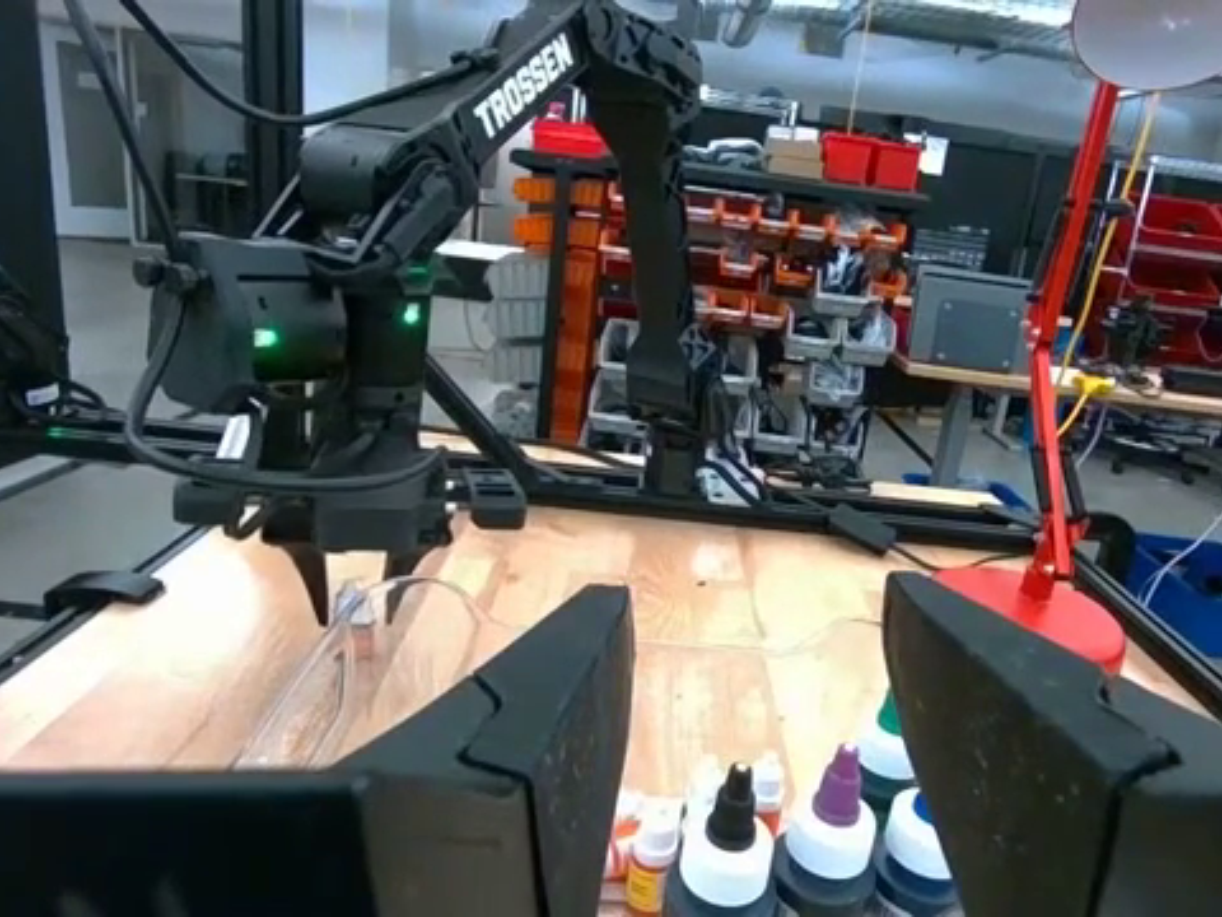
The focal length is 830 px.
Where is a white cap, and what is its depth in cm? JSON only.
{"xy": [724, 877], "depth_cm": 24.6}
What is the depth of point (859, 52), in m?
4.425
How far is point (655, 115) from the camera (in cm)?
58.2
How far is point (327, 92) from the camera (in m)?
4.472
